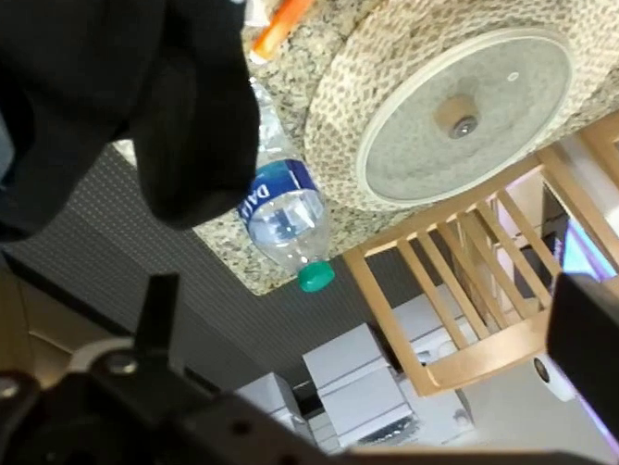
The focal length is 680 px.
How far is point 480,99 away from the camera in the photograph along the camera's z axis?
0.69 m

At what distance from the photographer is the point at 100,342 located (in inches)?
79.40

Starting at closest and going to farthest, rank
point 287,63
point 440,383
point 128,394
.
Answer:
point 128,394, point 287,63, point 440,383

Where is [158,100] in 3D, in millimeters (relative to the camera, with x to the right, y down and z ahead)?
(-48, -42, 210)

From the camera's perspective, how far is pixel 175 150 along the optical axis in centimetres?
21.4

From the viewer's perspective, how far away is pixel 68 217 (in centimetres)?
179.5

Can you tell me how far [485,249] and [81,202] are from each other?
103.9cm

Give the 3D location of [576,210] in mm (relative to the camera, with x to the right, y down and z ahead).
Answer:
(483, -40, 1291)

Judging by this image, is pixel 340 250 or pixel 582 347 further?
pixel 340 250

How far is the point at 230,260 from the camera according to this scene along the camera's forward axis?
742 millimetres

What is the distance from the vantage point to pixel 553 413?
100.00 inches

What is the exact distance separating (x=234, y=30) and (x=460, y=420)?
8.319 feet

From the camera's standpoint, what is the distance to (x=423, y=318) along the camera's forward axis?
8.463 feet

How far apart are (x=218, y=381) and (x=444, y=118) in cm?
226.9

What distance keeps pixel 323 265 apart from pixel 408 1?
242 millimetres

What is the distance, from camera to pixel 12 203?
0.633 feet

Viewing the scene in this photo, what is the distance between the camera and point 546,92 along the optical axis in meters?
0.70

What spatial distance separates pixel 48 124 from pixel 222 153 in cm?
5.8

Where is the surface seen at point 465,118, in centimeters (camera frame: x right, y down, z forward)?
(15.4, -11.4, 69.3)

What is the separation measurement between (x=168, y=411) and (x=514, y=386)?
2693 mm

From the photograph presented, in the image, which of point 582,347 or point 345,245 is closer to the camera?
point 582,347

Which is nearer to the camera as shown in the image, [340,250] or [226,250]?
[226,250]

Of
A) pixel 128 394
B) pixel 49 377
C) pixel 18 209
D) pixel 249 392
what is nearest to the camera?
pixel 128 394
